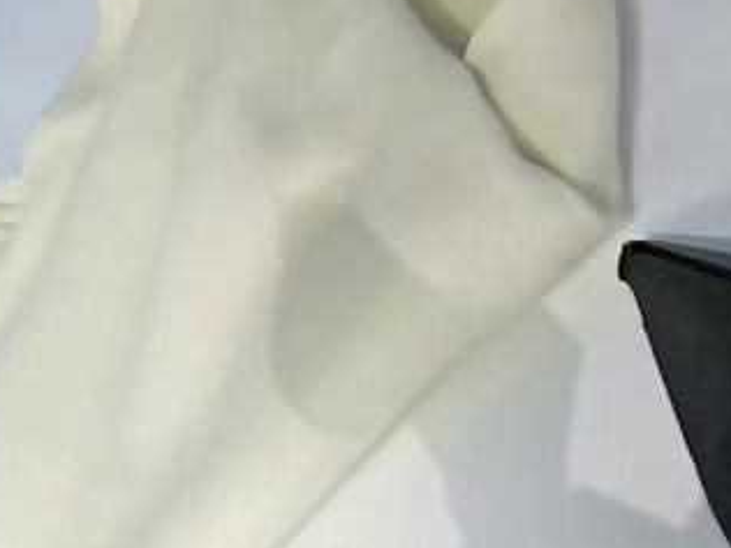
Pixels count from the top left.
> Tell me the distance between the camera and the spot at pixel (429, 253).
12.1 centimetres
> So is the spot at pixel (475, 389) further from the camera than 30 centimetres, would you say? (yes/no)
no
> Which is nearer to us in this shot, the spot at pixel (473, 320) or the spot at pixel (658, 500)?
the spot at pixel (658, 500)
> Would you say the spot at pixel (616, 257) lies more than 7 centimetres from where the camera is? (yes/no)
yes
